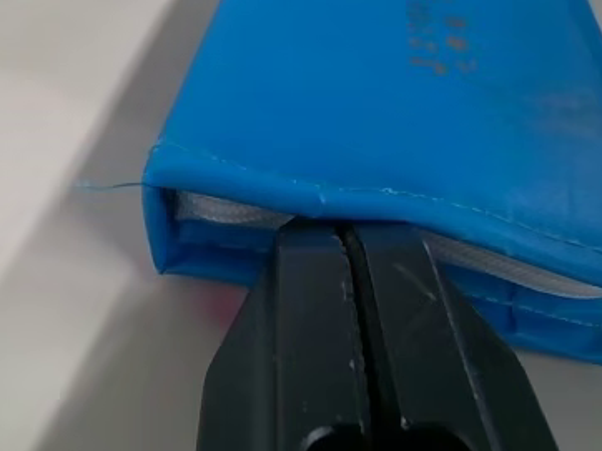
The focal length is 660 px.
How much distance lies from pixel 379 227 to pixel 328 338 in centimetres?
2.5

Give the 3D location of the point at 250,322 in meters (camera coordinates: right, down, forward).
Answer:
(-0.006, 0.011, 0.076)

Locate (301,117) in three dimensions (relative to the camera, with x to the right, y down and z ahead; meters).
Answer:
(0.000, -0.017, 0.099)

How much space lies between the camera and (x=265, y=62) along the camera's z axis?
107mm

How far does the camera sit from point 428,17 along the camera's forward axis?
0.13m

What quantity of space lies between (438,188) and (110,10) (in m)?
0.09

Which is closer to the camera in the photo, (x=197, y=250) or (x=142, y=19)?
(x=197, y=250)

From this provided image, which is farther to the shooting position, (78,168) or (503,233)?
(78,168)

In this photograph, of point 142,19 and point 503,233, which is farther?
point 142,19

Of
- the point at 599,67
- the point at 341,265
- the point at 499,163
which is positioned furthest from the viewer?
the point at 599,67

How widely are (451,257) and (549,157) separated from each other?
25 mm

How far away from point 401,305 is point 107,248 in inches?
2.08

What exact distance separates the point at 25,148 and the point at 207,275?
4.1cm

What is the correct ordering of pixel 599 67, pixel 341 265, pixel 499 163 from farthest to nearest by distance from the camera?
pixel 599 67, pixel 499 163, pixel 341 265

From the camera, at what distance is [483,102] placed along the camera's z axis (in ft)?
0.36

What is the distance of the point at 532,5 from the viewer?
0.451 ft

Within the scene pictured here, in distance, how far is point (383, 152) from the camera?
0.314 feet

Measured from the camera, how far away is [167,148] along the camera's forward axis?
0.09 m

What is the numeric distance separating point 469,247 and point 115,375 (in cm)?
5.3

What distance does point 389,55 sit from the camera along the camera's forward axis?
0.12m

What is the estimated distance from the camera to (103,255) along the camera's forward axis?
103 mm

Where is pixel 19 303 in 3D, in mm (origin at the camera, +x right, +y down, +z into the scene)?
(-41, 11, 94)

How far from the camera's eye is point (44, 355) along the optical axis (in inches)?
3.57
